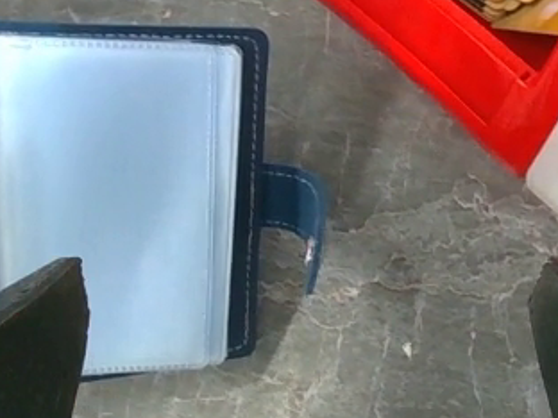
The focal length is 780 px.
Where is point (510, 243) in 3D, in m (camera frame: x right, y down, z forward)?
(0.072, 0.011, 0.236)

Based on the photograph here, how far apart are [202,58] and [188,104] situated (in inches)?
0.50

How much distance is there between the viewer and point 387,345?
0.24m

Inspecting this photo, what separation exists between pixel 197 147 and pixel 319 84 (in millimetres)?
81

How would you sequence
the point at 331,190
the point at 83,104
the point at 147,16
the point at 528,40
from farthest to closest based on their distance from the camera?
the point at 147,16, the point at 331,190, the point at 528,40, the point at 83,104

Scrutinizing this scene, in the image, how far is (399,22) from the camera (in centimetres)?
23.1

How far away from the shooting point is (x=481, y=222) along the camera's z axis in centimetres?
24.1

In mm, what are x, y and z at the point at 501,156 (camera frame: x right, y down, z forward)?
(63, -15, 215)

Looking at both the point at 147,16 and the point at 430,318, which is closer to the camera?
the point at 430,318

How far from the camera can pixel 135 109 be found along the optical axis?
203mm

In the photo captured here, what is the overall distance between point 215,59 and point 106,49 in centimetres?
2.8

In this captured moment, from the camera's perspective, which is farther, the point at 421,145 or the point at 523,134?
the point at 421,145

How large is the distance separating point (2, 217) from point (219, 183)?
0.186 feet

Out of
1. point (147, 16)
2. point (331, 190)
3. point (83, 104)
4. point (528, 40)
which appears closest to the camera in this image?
point (83, 104)

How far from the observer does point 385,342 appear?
24.0cm

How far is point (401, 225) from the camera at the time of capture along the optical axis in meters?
0.25

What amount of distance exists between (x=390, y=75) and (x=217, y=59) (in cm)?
8.4

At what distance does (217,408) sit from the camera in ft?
0.82

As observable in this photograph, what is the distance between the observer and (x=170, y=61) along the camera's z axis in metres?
0.20

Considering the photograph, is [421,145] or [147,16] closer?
[421,145]

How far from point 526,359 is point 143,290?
0.11 metres

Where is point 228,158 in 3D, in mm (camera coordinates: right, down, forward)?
(-14, -14, 212)

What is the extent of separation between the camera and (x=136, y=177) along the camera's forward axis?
20.8 centimetres
